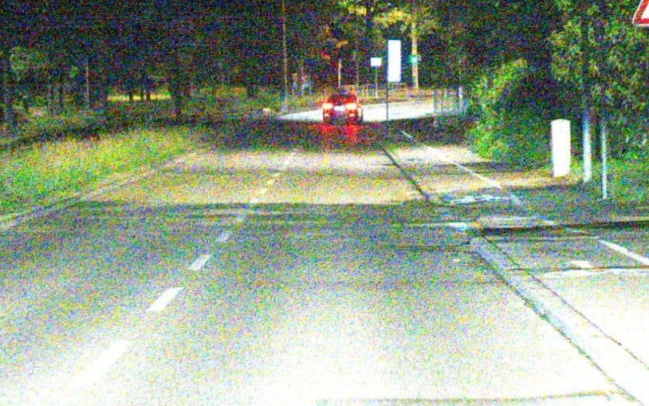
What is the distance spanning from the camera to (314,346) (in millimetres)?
18497

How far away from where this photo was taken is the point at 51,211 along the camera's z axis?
1624 inches

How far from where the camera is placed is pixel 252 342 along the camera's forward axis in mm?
19034

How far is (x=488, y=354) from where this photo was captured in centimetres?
1804

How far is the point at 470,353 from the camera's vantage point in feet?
59.2

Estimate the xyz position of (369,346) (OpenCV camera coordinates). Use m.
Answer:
(0.30, 0.97, 18.53)

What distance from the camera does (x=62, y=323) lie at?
823 inches

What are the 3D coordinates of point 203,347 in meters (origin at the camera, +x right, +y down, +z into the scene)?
(-0.82, 0.97, 18.58)

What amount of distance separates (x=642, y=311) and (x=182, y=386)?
18.0 feet

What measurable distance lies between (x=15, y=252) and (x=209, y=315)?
1004 centimetres

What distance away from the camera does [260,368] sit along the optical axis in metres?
17.0

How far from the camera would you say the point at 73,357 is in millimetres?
17704

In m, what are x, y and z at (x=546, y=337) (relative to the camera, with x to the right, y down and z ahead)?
(1.58, 0.95, 19.48)

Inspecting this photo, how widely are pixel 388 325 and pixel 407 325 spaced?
0.14 metres

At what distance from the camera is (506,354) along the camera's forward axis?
17988mm
